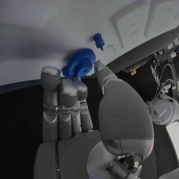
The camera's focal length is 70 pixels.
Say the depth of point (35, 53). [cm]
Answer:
7.5 cm
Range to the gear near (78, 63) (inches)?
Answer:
5.0 in
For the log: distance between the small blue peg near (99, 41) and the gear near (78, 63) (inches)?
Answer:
2.0 in
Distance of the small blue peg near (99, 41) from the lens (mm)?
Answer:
95 mm
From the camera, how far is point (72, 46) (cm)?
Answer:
10.2 cm
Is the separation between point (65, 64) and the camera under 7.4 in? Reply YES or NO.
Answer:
YES
